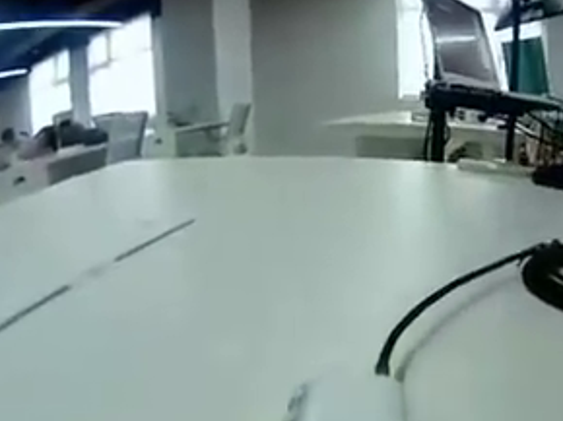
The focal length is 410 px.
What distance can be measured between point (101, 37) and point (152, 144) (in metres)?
3.72

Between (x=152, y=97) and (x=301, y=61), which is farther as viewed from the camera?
(x=152, y=97)

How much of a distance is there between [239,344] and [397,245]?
173mm

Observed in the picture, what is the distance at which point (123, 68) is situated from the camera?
18.271 ft

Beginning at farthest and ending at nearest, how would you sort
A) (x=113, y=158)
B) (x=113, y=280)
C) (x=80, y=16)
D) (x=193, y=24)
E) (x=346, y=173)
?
1. (x=80, y=16)
2. (x=193, y=24)
3. (x=113, y=158)
4. (x=346, y=173)
5. (x=113, y=280)

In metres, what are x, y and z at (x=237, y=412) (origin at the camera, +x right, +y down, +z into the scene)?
(-0.020, 0.081, 0.153)

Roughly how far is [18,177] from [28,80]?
5.17 metres

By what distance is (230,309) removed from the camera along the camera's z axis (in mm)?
240

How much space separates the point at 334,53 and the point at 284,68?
661mm

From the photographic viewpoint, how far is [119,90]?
5.65 meters

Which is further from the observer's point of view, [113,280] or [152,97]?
[152,97]

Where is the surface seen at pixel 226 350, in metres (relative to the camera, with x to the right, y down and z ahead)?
(-0.029, 0.070, 0.198)

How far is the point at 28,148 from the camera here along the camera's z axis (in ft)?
9.26

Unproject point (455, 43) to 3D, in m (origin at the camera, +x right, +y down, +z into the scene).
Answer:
(0.368, -0.389, 0.806)

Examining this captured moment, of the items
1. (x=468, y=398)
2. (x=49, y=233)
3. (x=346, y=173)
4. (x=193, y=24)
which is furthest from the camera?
(x=193, y=24)

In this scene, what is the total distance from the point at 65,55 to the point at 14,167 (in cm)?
475.8

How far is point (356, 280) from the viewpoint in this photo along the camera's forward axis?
0.874 feet

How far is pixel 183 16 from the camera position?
420.6 centimetres

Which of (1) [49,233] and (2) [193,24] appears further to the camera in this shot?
(2) [193,24]

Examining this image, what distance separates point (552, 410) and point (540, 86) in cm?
160.0

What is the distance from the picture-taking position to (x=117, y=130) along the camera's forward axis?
2.45 m

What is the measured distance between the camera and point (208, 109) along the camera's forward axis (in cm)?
427.8

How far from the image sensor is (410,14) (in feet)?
13.77
